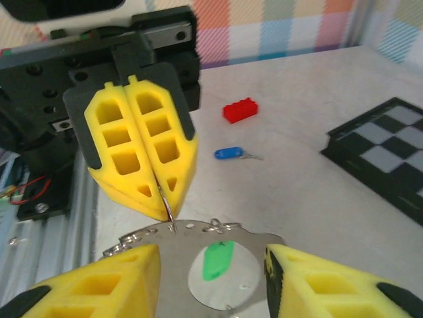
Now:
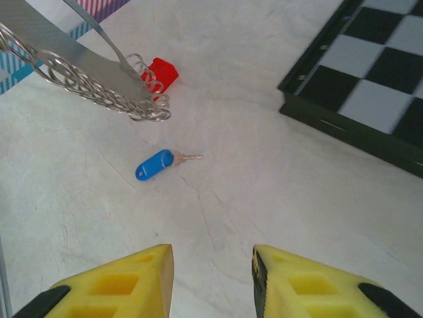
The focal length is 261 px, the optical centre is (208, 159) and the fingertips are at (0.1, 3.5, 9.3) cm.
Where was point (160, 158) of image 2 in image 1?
[233, 150]
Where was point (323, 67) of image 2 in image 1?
[355, 133]
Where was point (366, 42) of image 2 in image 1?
[384, 129]
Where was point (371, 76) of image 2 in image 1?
[383, 145]
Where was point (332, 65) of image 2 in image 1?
[361, 134]
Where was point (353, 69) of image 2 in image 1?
[373, 139]
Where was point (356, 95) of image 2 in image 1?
[372, 151]
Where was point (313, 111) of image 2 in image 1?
[344, 153]
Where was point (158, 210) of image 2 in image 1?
[225, 177]
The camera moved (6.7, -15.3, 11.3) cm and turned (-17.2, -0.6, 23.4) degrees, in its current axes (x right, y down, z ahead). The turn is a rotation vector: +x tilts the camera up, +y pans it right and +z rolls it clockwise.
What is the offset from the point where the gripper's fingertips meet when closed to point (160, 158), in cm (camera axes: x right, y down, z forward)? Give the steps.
Match in image 1: (233, 150)
Lens distortion: small
Without the rotation = (233, 150) rotated by (17.2, 0.6, -23.4) degrees = (215, 60)
Disparity in y = 60 − 158 = -98 px
Pixels from centre = 60 − 159 = -99 px
Depth = (focal length × move down − pixels from centre × move ahead) ÷ disparity = (261 × (-15.3) − (-99) × 11.3) ÷ (-98) = (-3993.3 − (-1118.7)) ÷ (-98) = -2874.6 ÷ (-98) = 29.3 cm
Right of the camera = (x − centre x) × depth ÷ focal length = (160 − 208) × 29.3 ÷ 261 = -5.4 cm
Down from the camera = (y − centre y) × depth ÷ focal length = (158 − 159) × 29.3 ÷ 261 = -0.1 cm
From the fingertips = (right, down, depth) − fingertips = (-5.4, -0.1, 29.3) − (0.1, 3.5, 9.3) = (-5.5, -3.6, 20.0) cm
Would the fingertips close on that exact spot? no
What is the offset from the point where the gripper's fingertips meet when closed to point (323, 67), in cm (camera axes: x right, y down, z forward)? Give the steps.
Match in image 1: (355, 133)
Lens distortion: small
Without the rotation = (355, 133) rotated by (17.2, 0.6, -23.4) degrees = (334, -16)
Disparity in y = -16 − 67 = -83 px
Pixels from centre = -16 − 159 = -175 px
Depth = (focal length × move down − pixels from centre × move ahead) ÷ disparity = (261 × (-15.3) − (-175) × 11.3) ÷ (-83) = (-3993.3 − (-1977.5)) ÷ (-83) = -2015.8 ÷ (-83) = 24.3 cm
Right of the camera ≈ 10.8 cm
Down from the camera ≈ -8.6 cm
From the fingertips = (right, down, depth) − fingertips = (10.8, -8.6, 24.3) − (0.1, 3.5, 9.3) = (10.7, -12.1, 15.0) cm
Would the fingertips close on that exact spot? no
